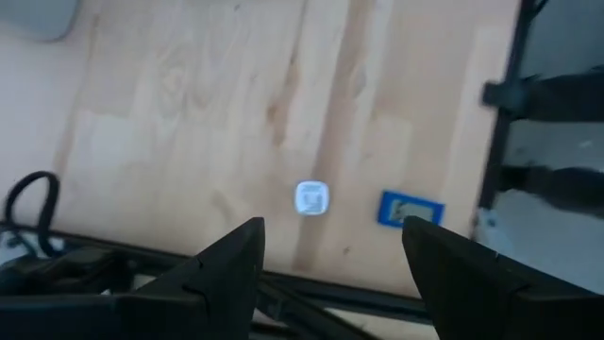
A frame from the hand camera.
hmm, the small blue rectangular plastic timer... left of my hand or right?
Right
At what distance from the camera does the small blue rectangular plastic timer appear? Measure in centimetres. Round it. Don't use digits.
Thirty-one centimetres
